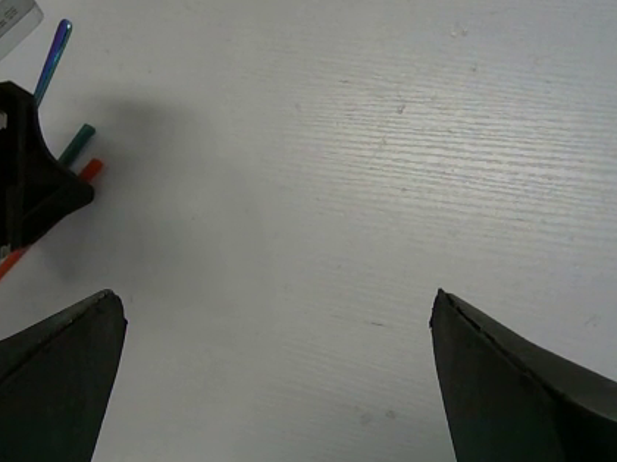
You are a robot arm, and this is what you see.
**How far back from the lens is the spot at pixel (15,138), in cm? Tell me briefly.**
30.5 cm from the camera.

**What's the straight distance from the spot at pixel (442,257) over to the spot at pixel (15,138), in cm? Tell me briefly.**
~24.4 cm

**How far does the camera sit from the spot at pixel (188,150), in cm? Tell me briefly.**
38.9 cm or so.

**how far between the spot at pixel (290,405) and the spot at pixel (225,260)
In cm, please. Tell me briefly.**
approx 10.1 cm

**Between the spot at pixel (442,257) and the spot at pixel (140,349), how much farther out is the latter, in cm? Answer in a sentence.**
The spot at pixel (140,349) sits 5.9 cm further back.

